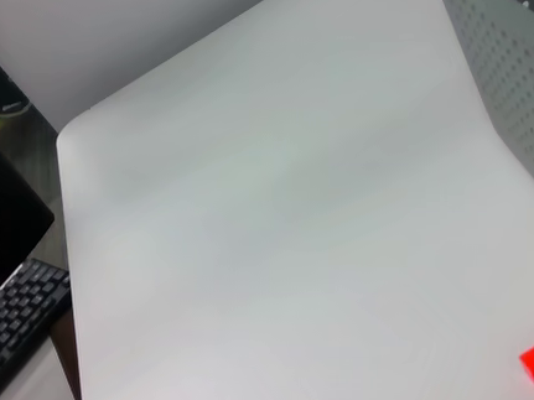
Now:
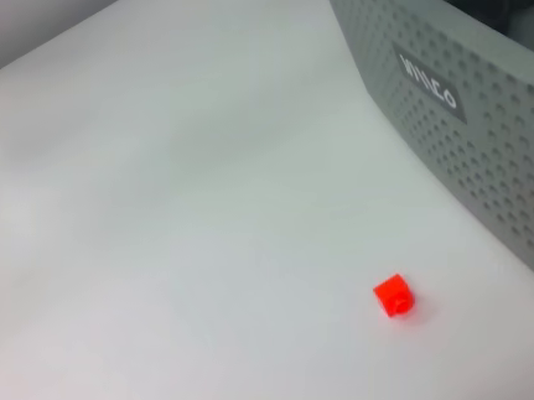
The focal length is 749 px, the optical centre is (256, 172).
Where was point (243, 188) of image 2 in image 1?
[363, 233]
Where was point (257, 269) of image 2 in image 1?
[384, 323]
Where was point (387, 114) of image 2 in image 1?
[521, 159]
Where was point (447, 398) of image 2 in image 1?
out of view
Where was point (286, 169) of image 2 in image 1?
[409, 213]
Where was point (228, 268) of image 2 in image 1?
[352, 320]
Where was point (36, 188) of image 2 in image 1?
[147, 225]
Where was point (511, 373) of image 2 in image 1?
out of view
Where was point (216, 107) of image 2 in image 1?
[327, 143]
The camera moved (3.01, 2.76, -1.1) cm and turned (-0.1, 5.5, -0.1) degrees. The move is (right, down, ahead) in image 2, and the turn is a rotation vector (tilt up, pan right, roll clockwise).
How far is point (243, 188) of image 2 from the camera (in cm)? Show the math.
In image 1: (363, 233)
Lens distortion: small
Without the rotation = (363, 233) rotated by (0.1, -5.5, 0.1) degrees = (290, 231)
Disparity in x = 290 - 243 = 47 px
Pixels from centre = 290 - 256 = 34 px
Depth = (focal length · move right - pixels from centre · move ahead) / disparity = (749 · 3.01 - 34 · (-1.1)) / 47 = (2254.49 - (-37.4)) / 47 = 2291.89 / 47 = 48.8 cm
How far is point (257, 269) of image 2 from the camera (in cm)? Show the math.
In image 1: (384, 323)
Lens distortion: small
Without the rotation = (384, 323) rotated by (0.1, -5.5, 0.1) degrees = (311, 320)
Disparity in x = 311 - 257 = 54 px
Pixels from centre = 311 - 256 = 55 px
Depth = (focal length · move right - pixels from centre · move ahead) / disparity = (749 · 3.01 - 55 · (-1.1)) / 54 = (2254.49 - (-60.5)) / 54 = 2314.99 / 54 = 42.9 cm
